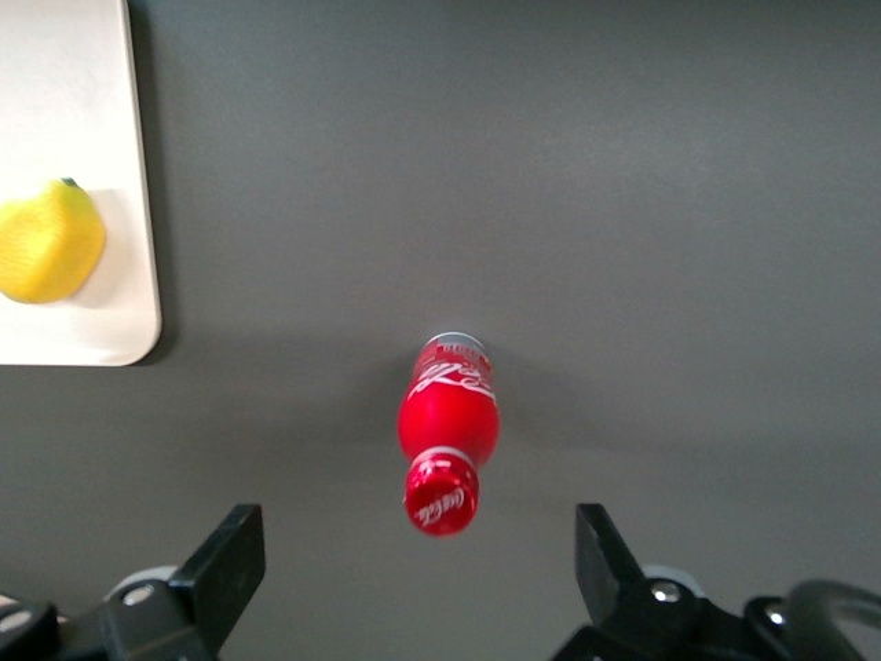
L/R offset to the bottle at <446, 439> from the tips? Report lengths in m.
The left/right displacement of the bottle at <446, 439> relative to the tool tip is 0.009m right.

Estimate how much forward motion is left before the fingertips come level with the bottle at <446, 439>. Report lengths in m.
The axial distance from the jaws to the bottle at <446, 439> is 0.065m.

